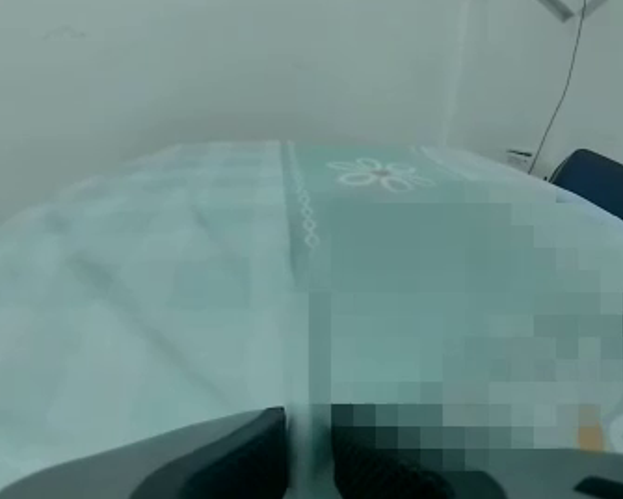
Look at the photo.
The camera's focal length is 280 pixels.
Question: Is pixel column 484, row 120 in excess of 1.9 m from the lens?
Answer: no

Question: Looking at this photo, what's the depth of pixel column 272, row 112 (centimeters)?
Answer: Maybe 83.4 cm.

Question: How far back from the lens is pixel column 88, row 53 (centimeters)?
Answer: 54.1 cm, roughly.

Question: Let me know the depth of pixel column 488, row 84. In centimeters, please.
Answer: Somewhere near 99.8 cm.

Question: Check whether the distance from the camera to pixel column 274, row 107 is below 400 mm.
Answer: no

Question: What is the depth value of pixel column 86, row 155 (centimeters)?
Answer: I'd say 66.3 cm.

